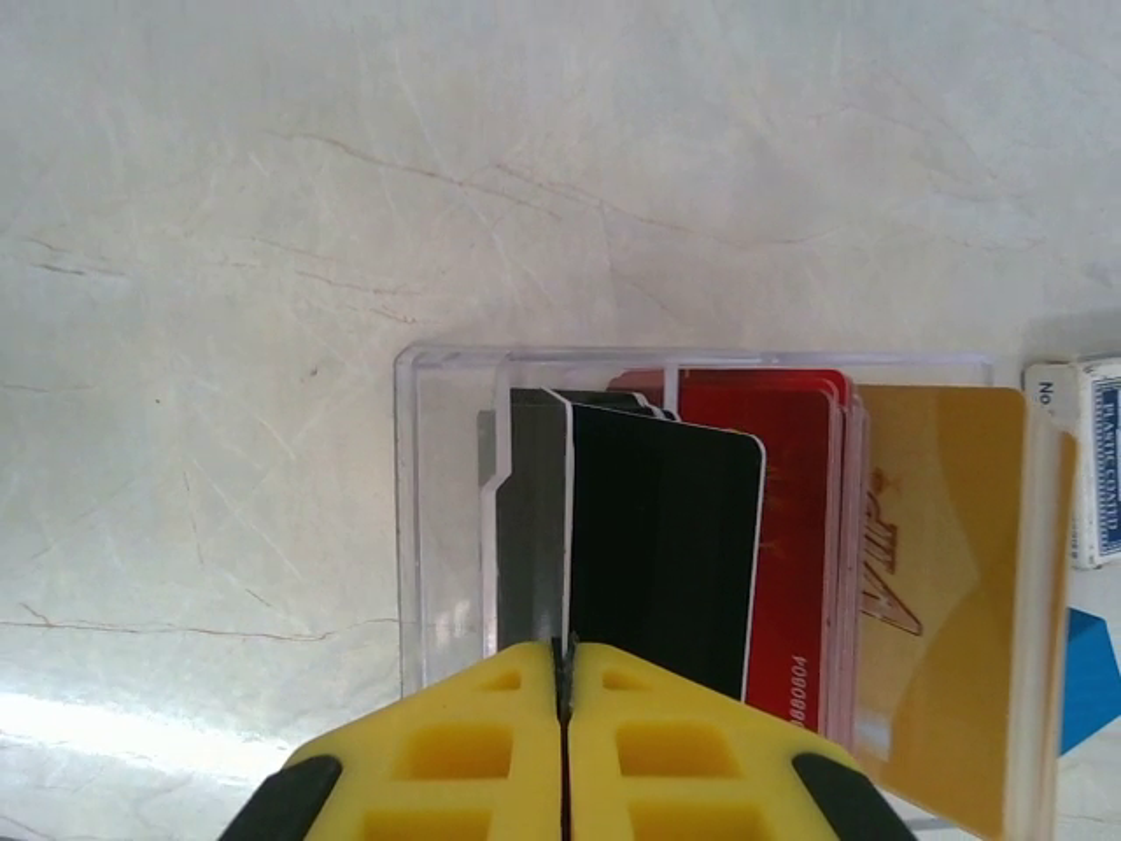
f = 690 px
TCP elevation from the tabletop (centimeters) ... 9.0
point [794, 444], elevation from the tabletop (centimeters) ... 7.0
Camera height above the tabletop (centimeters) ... 17.6
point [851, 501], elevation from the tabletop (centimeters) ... 7.5
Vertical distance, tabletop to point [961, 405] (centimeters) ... 9.0
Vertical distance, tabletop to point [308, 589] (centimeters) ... 0.0
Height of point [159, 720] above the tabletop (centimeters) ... 0.0
